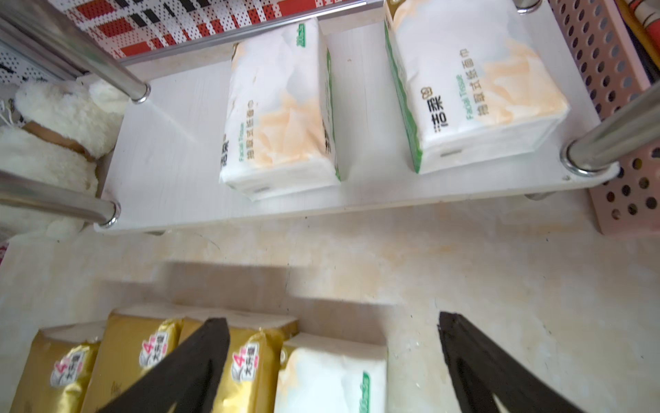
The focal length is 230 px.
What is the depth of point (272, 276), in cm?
27.3
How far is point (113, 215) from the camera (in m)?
0.261
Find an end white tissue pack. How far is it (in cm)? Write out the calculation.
Position in the image: (333, 373)
Edge pixels: (278, 372), (386, 373)
Size in the image = sqrt((386 - 278)**2 + (373 - 372)**2) = 108 px
Physical size ~ 8.9 cm
Depth = focal length * physical size / size in the image = 230 * 8.9 / 108 = 19.0 cm
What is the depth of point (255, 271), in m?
0.280
